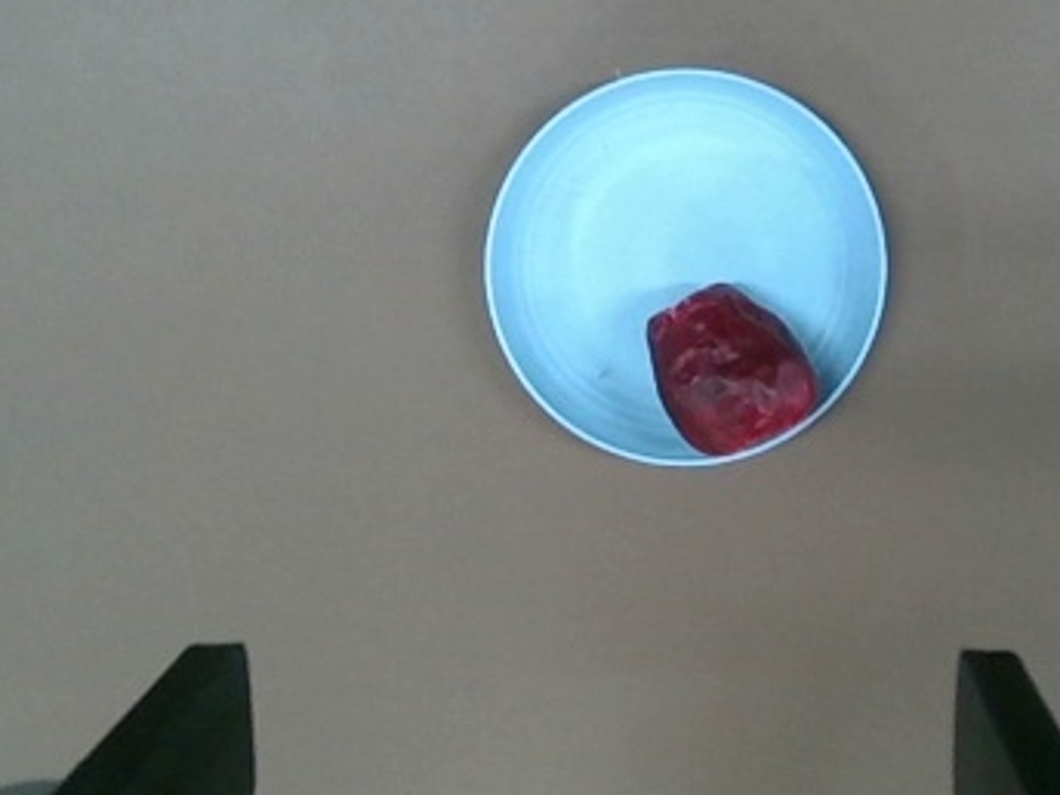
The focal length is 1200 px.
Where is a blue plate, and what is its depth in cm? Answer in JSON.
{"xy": [679, 180], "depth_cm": 60.3}
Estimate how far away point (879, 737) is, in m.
0.651
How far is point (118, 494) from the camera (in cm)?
63.1
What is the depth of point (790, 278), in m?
0.607
